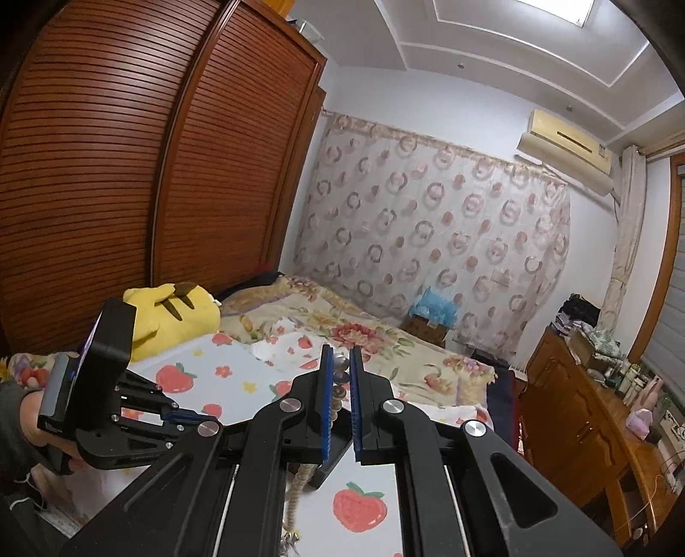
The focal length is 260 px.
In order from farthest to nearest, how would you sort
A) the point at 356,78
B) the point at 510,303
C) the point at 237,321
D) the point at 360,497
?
the point at 356,78, the point at 510,303, the point at 237,321, the point at 360,497

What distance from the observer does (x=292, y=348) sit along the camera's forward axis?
1.029 meters

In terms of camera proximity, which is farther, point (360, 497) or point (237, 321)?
point (237, 321)

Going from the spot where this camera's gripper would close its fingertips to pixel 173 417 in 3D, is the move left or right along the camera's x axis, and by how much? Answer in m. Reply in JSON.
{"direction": "left", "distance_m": 0.157}

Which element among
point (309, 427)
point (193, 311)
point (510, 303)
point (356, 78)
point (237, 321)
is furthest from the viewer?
point (356, 78)

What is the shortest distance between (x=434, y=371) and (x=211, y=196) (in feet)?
4.225

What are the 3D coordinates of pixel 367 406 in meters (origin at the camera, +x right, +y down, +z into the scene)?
(0.009, 0.038, 0.080)

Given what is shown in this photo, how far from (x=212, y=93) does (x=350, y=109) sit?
1715mm

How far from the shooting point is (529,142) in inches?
53.05

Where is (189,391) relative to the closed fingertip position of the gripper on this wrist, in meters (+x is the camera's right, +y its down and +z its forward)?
(-0.274, 0.146, 0.260)

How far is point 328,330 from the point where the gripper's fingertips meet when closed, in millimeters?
1199

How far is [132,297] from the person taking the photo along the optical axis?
59.3cm

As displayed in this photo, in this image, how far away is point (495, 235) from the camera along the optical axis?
1775mm

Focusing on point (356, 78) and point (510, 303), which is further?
point (356, 78)

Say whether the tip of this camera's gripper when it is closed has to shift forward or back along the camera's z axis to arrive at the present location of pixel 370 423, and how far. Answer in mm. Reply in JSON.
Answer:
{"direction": "back", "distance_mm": 56}

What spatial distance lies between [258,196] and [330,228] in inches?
44.75

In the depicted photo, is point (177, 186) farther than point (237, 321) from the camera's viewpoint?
No

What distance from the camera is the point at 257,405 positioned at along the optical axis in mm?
420

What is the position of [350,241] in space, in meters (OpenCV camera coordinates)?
(0.081, -0.419, 2.268)

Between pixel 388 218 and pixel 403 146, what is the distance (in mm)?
633

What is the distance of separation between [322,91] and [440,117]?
1.079m

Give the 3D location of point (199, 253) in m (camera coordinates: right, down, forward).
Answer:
(-0.618, -0.158, 1.026)

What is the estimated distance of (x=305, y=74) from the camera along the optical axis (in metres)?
1.057

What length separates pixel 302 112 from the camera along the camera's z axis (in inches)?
46.76

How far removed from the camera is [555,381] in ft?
4.089

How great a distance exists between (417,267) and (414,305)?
315 millimetres

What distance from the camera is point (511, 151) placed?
1.574 metres
